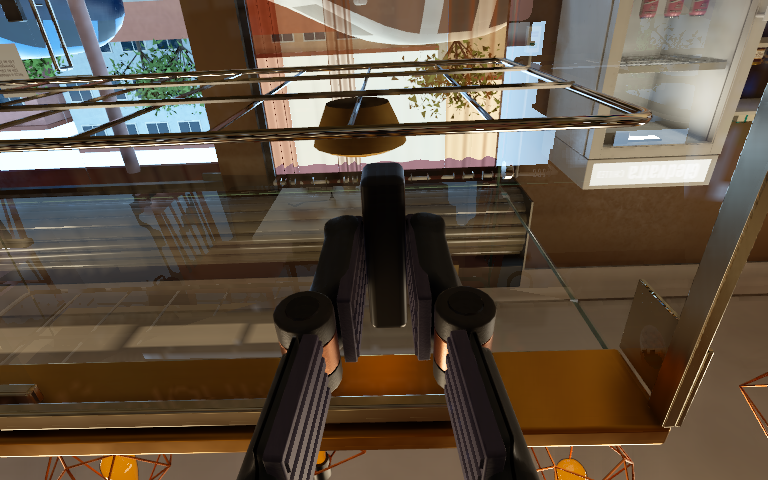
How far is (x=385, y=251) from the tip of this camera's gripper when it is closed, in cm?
0.6

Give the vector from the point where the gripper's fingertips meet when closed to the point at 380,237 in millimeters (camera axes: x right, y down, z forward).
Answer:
(-2, -10, -1)

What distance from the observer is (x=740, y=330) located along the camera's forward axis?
259.8 cm

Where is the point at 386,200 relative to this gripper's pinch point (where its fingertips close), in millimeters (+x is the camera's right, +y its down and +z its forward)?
(0, -22, -7)

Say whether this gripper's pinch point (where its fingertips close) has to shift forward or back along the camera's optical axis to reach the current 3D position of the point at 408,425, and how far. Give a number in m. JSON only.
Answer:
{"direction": "forward", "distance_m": 0.067}

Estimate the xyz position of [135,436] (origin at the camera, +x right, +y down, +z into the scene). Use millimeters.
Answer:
(-123, 97, 205)

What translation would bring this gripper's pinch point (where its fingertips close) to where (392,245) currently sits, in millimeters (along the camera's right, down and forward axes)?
(2, -7, 0)

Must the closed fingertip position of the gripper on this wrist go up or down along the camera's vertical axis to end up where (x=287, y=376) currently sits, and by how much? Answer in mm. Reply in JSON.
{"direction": "down", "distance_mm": 19}

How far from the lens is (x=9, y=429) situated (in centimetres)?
20.7

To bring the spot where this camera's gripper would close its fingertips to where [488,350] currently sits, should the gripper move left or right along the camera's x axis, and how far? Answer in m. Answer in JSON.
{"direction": "right", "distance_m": 0.025}

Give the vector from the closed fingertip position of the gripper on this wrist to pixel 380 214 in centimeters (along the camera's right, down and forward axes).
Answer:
(-0.2, -1.7, -0.5)

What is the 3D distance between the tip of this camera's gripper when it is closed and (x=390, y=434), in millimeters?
107

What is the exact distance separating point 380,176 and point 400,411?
12.4 centimetres

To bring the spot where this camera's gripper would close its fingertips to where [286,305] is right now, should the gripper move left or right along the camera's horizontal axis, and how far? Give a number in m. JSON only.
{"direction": "left", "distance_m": 0.025}

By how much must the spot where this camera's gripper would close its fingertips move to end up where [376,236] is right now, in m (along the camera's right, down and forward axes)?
(-0.003, -0.010, -0.001)

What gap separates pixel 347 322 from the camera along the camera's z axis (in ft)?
0.360

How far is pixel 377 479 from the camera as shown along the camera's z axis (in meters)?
1.862

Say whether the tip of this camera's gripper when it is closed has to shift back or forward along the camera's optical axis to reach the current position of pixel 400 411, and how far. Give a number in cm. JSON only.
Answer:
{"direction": "forward", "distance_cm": 6.2}
